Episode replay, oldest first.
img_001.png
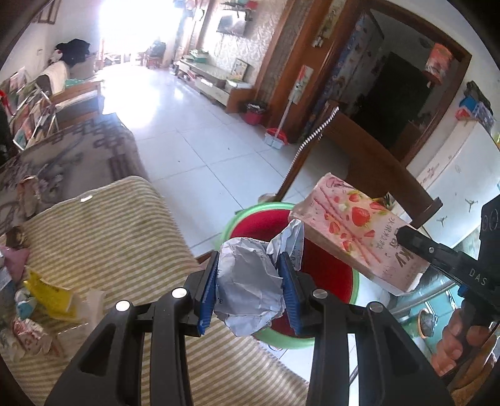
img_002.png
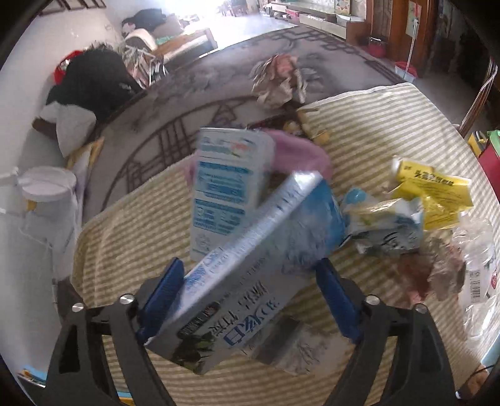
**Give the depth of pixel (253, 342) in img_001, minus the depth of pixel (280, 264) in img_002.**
115 mm

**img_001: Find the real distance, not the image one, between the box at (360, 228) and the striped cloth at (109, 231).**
351 mm

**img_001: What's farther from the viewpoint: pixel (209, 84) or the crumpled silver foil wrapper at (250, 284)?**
Pixel (209, 84)

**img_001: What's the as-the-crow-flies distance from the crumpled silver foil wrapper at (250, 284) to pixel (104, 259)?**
256 mm

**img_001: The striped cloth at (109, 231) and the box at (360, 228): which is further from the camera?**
The striped cloth

